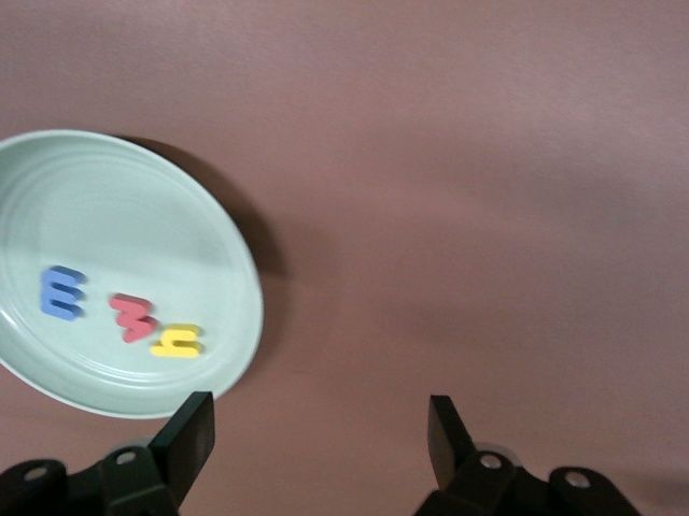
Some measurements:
distance, fingertips to the plate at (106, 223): 198 millimetres
